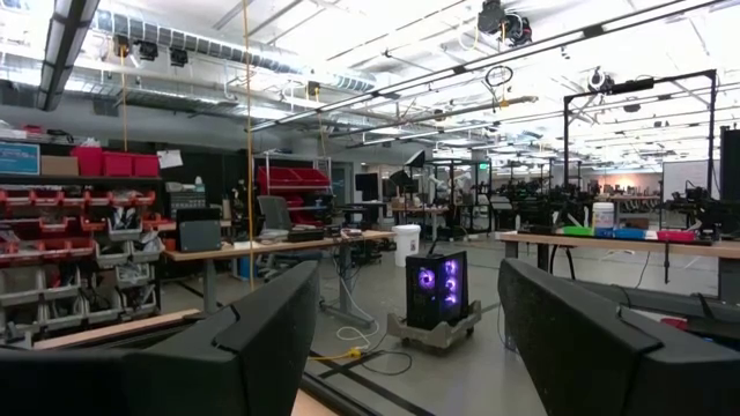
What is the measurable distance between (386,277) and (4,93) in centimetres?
406.7

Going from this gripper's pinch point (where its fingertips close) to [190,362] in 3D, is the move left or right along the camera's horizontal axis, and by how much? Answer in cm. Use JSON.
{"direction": "left", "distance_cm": 3.3}

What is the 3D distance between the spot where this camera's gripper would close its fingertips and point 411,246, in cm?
396.8

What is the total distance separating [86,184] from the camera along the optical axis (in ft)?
5.808

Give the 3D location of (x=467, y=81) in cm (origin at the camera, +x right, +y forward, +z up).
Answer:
(109.7, 422.7, 145.1)

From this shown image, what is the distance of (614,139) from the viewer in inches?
153.63

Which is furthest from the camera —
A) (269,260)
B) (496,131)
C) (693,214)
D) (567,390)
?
(496,131)

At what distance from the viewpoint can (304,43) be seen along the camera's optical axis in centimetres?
361.7

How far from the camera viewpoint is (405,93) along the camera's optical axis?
453.8 centimetres

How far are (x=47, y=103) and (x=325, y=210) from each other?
114.14 inches

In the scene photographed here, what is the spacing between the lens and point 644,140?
3.828 metres

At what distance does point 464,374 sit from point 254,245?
1.347 metres

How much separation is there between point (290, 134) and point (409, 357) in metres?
3.344

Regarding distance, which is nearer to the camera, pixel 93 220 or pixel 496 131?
pixel 93 220

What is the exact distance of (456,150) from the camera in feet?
15.571

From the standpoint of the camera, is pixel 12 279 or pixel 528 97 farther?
pixel 528 97

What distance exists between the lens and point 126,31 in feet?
9.328

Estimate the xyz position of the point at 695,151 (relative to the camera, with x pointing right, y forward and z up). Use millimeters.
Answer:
(3328, 3796, 591)

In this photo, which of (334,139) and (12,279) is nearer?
(12,279)

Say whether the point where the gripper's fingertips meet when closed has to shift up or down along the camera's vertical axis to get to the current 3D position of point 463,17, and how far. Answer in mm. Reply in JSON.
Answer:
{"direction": "up", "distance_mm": 1667}

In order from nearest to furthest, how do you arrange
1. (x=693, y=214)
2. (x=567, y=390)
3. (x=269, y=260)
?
(x=567, y=390), (x=693, y=214), (x=269, y=260)

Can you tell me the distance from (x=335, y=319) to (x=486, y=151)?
2.938 metres

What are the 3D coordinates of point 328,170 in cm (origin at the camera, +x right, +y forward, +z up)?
(-48.6, 437.0, 45.6)

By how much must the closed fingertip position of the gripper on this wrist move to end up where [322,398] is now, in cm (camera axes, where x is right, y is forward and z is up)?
(-7.2, 36.4, -22.1)

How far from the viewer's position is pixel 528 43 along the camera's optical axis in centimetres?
325.6

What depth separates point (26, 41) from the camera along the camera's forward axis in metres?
2.905

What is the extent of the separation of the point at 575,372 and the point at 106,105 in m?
4.933
